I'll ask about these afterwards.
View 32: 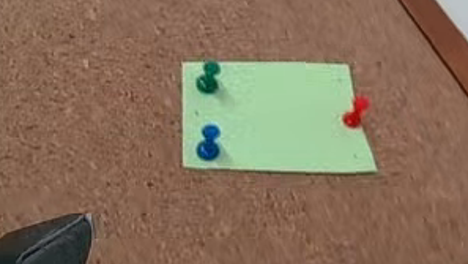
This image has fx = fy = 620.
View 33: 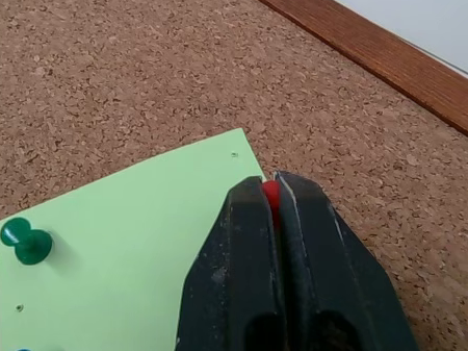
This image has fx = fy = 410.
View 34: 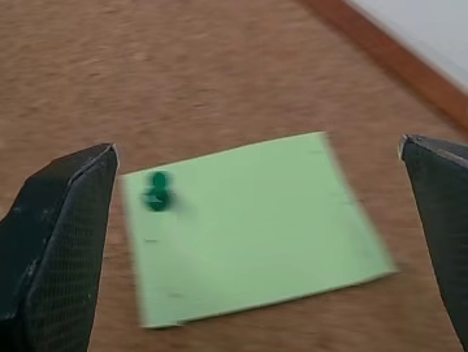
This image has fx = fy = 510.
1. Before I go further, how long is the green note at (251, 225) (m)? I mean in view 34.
0.073
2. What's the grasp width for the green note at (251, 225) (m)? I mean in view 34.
0.052
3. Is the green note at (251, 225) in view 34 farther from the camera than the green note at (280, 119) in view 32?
no
